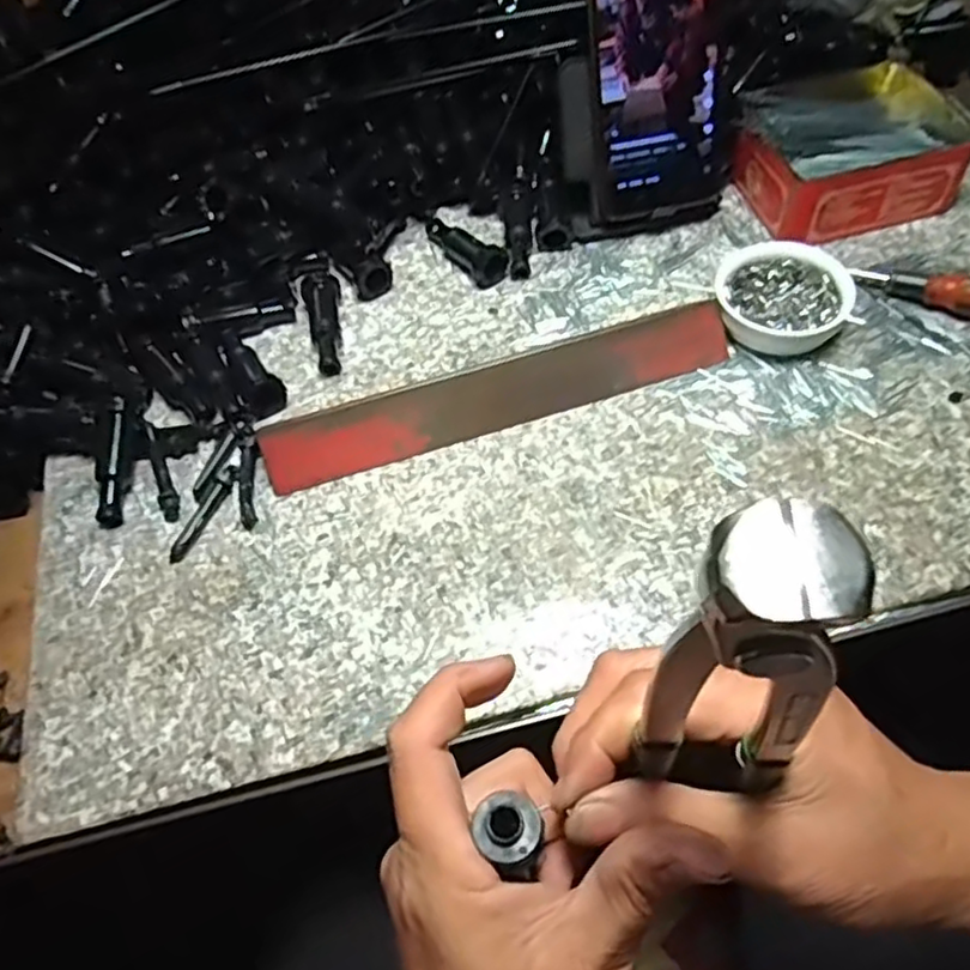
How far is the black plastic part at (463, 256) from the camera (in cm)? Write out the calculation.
Endpoints: (434, 217), (502, 281)
True span: about 5.9 cm
Apparent span = sqrt((502 - 434)^2 + (281 - 217)^2) = 93 px
Focal length: about 790 px
Distance = focal length * true span / apparent span = 790 * 5.9 / 93 = 50.1 cm
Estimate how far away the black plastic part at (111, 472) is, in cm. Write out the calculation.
Endpoints: (115, 399), (112, 529)
True span: about 6.8 cm
Apparent span = sqrt((115 - 112)^2 + (529 - 399)^2) = 130 px
Distance = focal length * true span / apparent span = 790 * 6.8 / 130 = 41.3 cm
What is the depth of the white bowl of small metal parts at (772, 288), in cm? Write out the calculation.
Endpoints: (714, 293), (856, 293)
True span: about 8.0 cm
Apparent span = 856 - 714 = 142 px
Distance = focal length * true span / apparent span = 790 * 8.0 / 142 = 44.5 cm
